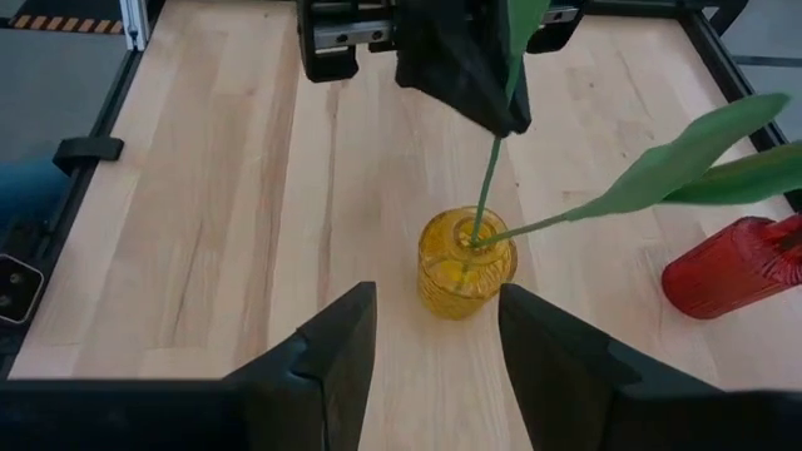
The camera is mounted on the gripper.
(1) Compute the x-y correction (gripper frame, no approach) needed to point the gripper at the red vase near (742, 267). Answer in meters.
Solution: right by 0.242 meters, then down by 0.078 meters
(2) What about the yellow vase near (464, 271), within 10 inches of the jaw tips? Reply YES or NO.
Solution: YES
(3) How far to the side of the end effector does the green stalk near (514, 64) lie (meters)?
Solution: right by 0.047 meters
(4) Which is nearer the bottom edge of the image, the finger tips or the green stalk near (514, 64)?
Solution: the finger tips
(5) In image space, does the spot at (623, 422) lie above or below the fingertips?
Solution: below
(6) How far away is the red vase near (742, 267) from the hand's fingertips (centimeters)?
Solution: 30.9 centimeters
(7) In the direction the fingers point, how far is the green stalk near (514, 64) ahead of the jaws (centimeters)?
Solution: 13.3 centimeters
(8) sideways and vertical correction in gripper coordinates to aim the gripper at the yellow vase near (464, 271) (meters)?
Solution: right by 0.030 meters, then down by 0.068 meters
